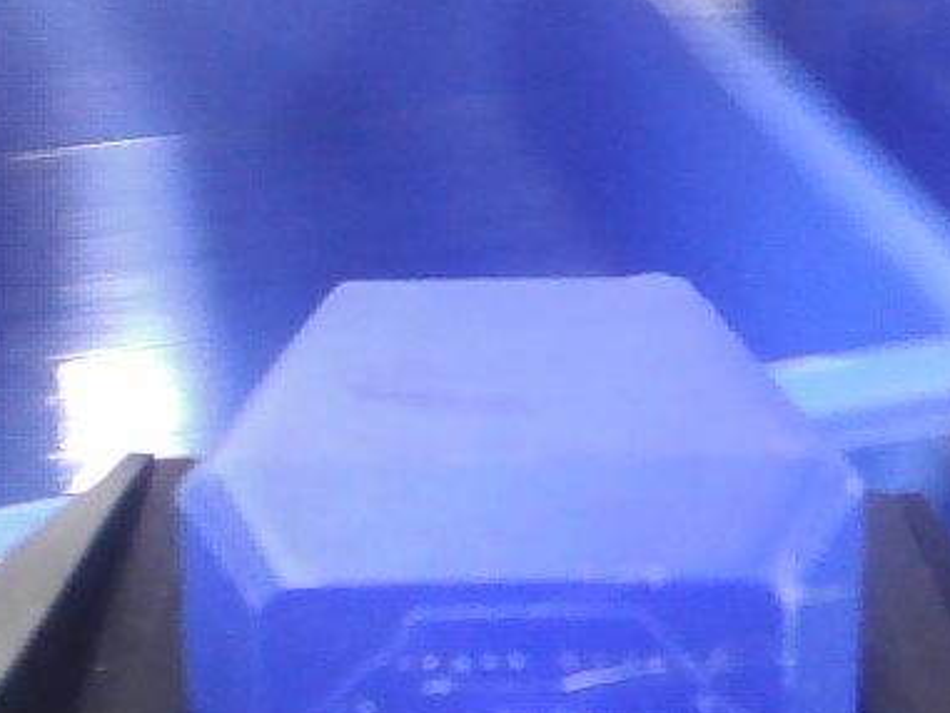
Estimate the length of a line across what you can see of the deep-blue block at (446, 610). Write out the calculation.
Physical span ≈ 4.2 cm
Endpoints: (185, 610), (858, 610)
Span in the image = 858 − 185 = 673 px
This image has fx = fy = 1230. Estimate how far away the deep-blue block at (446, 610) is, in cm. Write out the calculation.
Depth = focal length × physical span ÷ span in the image = 1230 × 4.2 ÷ 673 = 7.7 cm
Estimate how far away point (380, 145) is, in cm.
71.6
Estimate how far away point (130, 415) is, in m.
0.535
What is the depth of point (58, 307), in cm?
59.4
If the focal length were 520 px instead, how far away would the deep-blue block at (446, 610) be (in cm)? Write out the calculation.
Depth = focal length × physical span ÷ span in the image = 520 × 4.2 ÷ 673 = 3.2 cm
